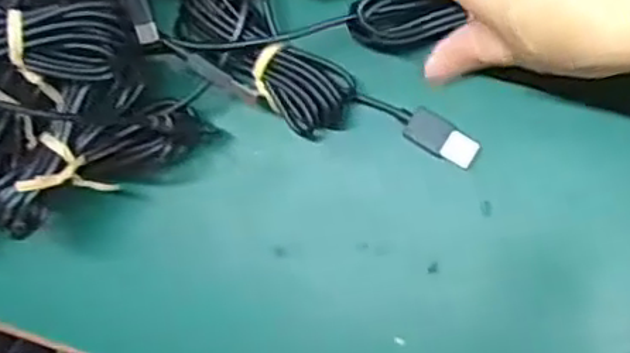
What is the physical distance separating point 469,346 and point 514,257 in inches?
1.62

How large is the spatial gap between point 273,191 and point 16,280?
11.7 cm

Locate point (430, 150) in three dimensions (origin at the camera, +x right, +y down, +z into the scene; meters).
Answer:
(0.048, -0.011, 0.347)

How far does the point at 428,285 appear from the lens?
0.34 meters

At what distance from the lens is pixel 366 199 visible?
1.173 feet

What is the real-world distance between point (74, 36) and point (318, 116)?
0.331ft

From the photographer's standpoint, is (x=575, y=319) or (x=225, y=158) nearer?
(x=575, y=319)

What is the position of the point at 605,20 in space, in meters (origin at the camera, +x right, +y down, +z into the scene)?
(0.091, -0.049, 0.257)

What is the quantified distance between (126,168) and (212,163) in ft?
0.12

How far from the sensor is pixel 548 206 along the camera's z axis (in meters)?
0.34

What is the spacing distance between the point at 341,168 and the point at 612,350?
137 mm

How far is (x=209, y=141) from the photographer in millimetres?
377

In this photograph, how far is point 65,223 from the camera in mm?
379

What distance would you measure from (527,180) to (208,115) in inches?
5.57

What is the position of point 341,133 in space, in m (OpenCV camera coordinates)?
(0.012, -0.018, 0.364)

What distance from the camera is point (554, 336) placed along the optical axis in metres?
0.33

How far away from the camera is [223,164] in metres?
0.38

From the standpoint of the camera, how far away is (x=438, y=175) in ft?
1.14

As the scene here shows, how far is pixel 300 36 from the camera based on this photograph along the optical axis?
1.184 ft

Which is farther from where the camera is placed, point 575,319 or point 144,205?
point 144,205
